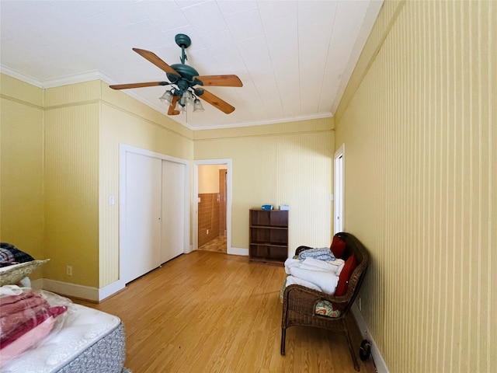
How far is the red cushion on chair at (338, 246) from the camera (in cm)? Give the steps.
Edges: (341, 238), (335, 257)
Actual size ≈ 24.5 cm
Size in the image = √((341 − 335)² + (257 − 238)²) = 20 px
Focal length ≈ 200 px
Distance = focal length × actual size / size in the image = 200 × 24.5 / 20 = 245.0 cm
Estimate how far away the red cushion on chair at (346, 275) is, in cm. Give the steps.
Edges: (353, 254), (338, 296)
Actual size ≈ 36.8 cm
Size in the image = √((353 − 338)² + (296 − 254)²) = 45 px
Distance = focal length × actual size / size in the image = 200 × 36.8 / 45 = 163.6 cm
